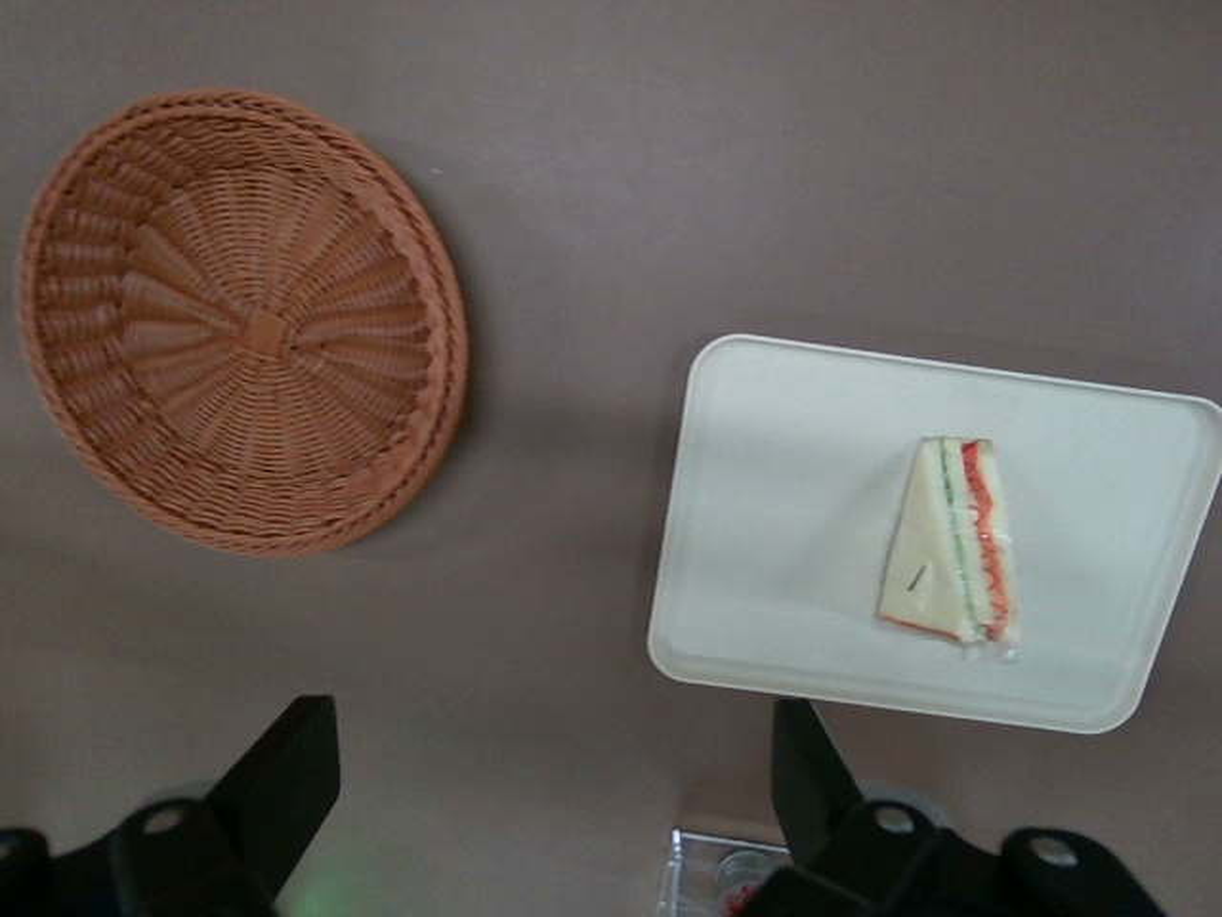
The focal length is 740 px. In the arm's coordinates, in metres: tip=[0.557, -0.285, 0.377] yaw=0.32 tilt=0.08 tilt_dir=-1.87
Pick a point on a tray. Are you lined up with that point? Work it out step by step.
Tray: at (764, 518)
Where the gripper would land: (620, 421)
Gap right in the picture ≈ 0.105 m
Gap up in the picture ≈ -0.072 m
Picture right, in the arm's axes = (cos(yaw), sin(yaw)) = (cos(0.32), sin(0.32)) = (0.949, 0.315)
Picture up, in the arm's axes = (-sin(yaw), cos(yaw)) = (-0.315, 0.949)
Move = gap right * picture right + gap up * picture up = 0.105 * (0.949, 0.315) + (-0.072) * (-0.315, 0.949) = (0.122, -0.035) m
New position = tip + move = (0.557, -0.285) + (0.122, -0.035) = (0.679, -0.320) m
Distance to move = sqrt(0.122^2 + (-0.035)^2) = 0.127 m
Lined up (within 0.02 m)? 0.127 >= 0.02, so no
